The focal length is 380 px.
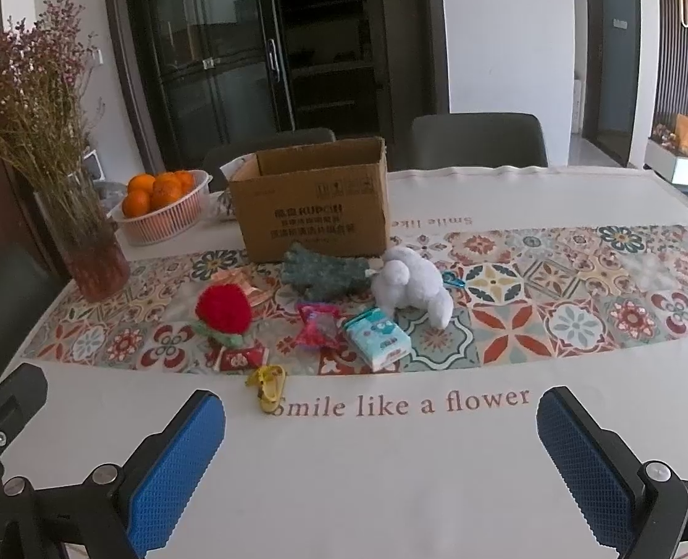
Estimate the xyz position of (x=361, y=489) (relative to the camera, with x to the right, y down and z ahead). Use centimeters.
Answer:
(1.2, 19.0, 30.8)

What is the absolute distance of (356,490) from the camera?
307mm

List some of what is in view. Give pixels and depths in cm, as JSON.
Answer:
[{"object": "patterned runner", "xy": [591, 301], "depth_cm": 43.5}]

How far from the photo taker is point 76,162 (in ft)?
1.70

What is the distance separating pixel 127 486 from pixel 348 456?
302 millimetres

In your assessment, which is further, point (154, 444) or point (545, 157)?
point (545, 157)

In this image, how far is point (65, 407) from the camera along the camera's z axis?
0.42 m

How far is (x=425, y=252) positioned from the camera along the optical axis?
58.4 cm

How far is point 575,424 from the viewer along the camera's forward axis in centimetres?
8.0

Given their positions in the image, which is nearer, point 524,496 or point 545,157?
point 524,496

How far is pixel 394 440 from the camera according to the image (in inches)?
13.51

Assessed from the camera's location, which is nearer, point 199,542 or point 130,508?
point 130,508

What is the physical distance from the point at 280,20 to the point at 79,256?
144.0 centimetres

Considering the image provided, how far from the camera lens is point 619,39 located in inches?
92.90

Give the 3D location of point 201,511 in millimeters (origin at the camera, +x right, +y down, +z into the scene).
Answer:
(-145, 223, 303)

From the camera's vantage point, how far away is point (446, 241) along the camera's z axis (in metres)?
0.60

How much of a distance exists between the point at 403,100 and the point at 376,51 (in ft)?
0.95

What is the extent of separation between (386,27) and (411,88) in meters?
0.33
